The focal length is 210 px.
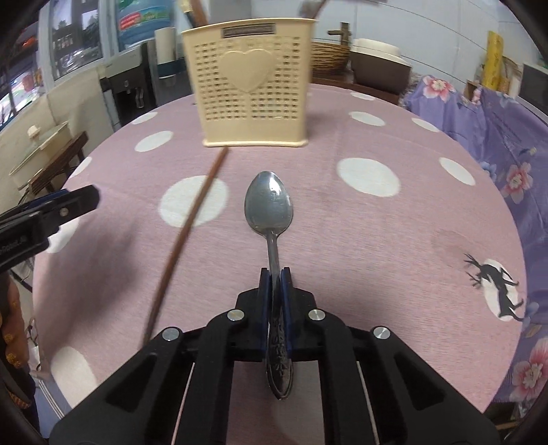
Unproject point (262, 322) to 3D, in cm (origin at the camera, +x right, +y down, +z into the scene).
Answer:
(-0.5, 4.0, 7.7)

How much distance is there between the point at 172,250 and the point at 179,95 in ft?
3.293

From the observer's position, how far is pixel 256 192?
6.08 inches

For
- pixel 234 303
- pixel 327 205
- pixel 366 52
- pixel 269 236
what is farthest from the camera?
pixel 366 52

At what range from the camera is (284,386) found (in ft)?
0.272

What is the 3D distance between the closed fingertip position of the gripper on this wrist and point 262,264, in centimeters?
1.6

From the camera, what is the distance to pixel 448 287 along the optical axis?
0.379 feet

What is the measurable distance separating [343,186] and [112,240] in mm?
225

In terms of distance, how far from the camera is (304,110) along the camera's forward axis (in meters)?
0.213

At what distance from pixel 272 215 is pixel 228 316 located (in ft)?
0.293

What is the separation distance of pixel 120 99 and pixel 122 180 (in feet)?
3.036

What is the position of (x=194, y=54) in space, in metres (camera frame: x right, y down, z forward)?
(-0.085, -0.177, 0.159)

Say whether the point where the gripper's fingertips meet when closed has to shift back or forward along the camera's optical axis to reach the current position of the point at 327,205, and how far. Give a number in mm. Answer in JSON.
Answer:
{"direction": "forward", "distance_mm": 46}

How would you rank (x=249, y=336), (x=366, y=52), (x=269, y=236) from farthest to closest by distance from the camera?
1. (x=366, y=52)
2. (x=269, y=236)
3. (x=249, y=336)

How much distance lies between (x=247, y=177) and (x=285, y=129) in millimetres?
80

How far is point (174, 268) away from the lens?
0.136 meters

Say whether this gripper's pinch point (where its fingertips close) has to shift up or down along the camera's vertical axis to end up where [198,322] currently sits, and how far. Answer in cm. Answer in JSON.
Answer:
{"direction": "down", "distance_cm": 2.5}

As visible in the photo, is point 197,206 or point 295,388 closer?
point 295,388

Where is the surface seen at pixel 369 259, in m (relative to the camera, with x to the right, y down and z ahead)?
(0.068, 0.028, 0.138)

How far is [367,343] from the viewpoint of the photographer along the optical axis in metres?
0.066

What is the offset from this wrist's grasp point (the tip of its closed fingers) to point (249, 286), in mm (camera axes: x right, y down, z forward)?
(-17, 5, -1)

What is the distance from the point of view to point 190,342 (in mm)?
67

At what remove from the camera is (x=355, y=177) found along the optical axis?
0.204 metres

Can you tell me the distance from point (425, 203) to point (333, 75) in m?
0.761

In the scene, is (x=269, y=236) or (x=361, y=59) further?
(x=361, y=59)

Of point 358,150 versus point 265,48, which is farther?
point 358,150

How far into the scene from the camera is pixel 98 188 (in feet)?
0.689
